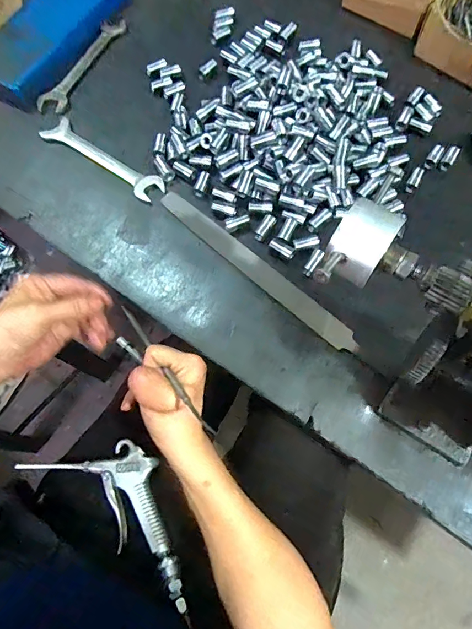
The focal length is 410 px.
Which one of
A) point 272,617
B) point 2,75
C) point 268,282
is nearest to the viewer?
point 272,617

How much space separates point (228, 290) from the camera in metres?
0.414

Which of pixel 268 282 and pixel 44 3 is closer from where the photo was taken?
pixel 268 282

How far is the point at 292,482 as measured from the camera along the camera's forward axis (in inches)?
15.11

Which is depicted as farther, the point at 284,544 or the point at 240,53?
the point at 240,53

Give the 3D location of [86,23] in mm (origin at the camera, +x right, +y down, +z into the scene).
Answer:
(-194, -377, 526)

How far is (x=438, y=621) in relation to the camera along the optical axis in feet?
2.641

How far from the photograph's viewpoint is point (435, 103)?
0.481 meters

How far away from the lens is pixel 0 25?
509 millimetres

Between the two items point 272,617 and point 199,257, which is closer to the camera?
point 272,617

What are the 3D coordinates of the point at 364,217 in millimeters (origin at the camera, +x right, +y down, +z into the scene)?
(72, -55, 228)

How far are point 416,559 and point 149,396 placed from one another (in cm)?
79.1

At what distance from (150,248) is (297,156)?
0.184 meters

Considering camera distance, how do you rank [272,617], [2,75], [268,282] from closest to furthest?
[272,617]
[268,282]
[2,75]

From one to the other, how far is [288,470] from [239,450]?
2.63 inches

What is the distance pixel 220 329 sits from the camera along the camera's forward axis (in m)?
0.401

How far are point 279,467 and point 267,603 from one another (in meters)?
0.108

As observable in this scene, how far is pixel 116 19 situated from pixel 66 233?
0.331 m

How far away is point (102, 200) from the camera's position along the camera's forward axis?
1.487 ft

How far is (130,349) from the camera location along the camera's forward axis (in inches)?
15.11

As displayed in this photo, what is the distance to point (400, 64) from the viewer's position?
1.722ft

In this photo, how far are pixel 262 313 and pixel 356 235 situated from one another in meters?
0.187

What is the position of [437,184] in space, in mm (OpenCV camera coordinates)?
(224, -145, 452)
